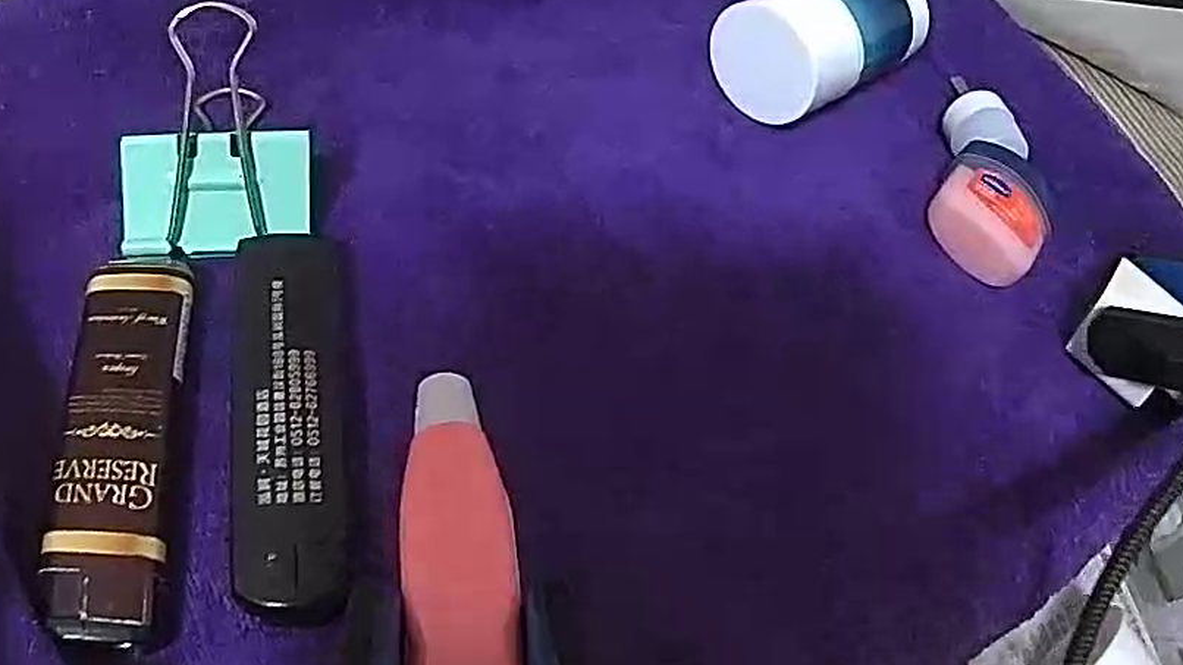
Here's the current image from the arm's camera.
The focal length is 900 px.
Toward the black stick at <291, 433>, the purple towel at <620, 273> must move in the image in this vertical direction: down.
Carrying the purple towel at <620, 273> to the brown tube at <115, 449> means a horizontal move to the left in the frame.
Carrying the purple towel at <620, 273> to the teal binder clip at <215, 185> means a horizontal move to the left in the frame.
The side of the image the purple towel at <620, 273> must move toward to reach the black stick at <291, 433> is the left.
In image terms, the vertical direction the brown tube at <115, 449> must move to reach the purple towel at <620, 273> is up.
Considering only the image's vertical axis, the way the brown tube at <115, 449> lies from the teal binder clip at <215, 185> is down.
